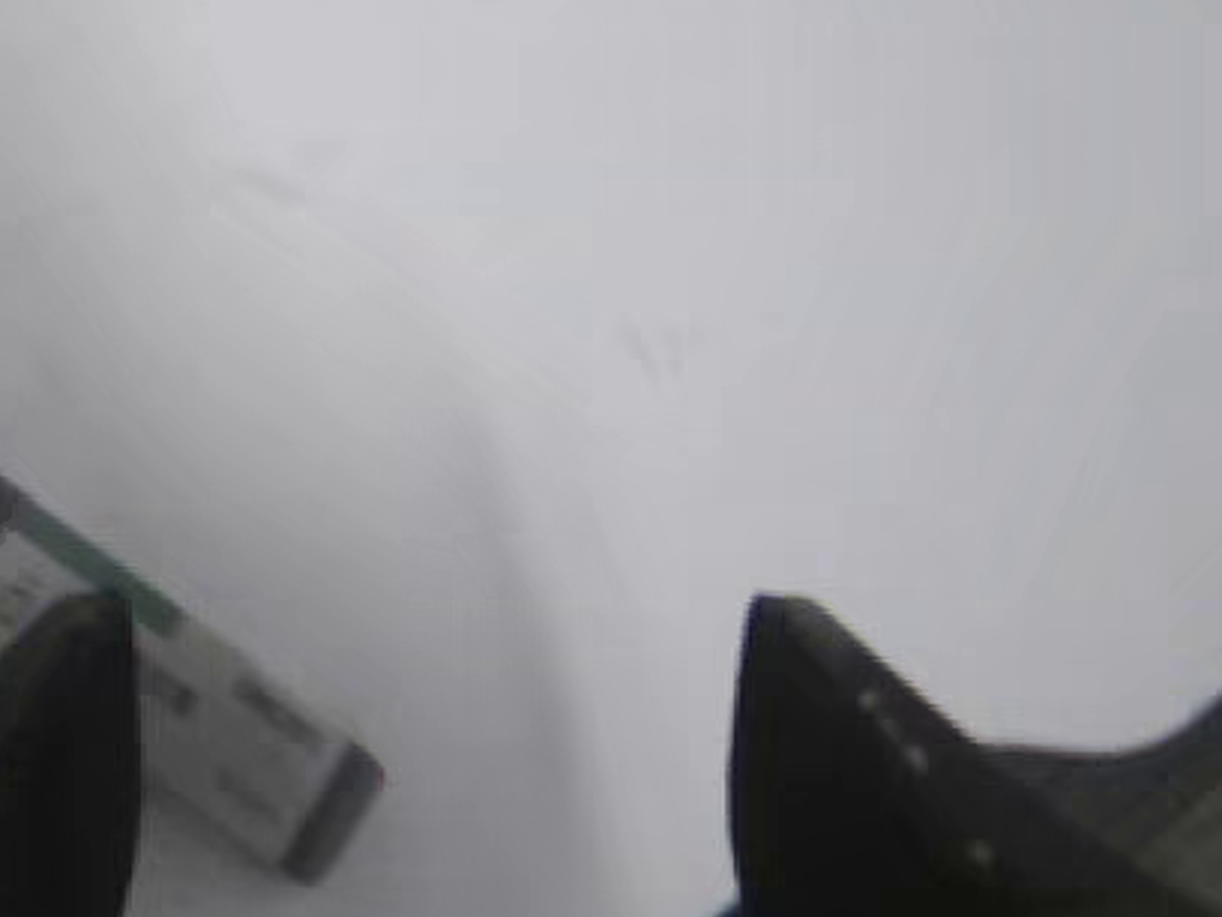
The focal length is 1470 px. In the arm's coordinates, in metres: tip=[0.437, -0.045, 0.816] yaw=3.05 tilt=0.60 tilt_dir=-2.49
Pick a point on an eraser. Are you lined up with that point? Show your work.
Eraser: at (229, 708)
Spot straight below the gripper: (248, 644)
Error right in the image ≈ -0.003 m
Error up in the image ≈ -0.006 m
Image right, in the arm's axes = (cos(yaw), sin(yaw)) = (cos(3.05), sin(3.05)) = (-0.996, 0.091)
Image up, in the arm's axes = (-sin(yaw), cos(yaw)) = (-0.091, -0.996)
Move = error right × image right + error up × image up = -0.003 × (-0.996, 0.091) + (-0.006) × (-0.091, -0.996) = (0.004, 0.006) m
Goal = tip + move = (0.437, -0.045) + (0.004, 0.006) = (0.441, -0.039) m
Length of the move = √(0.004² + 0.006²) = 0.007 m
Lined up (within 0.02 m)? 0.007 < 0.02, so yes
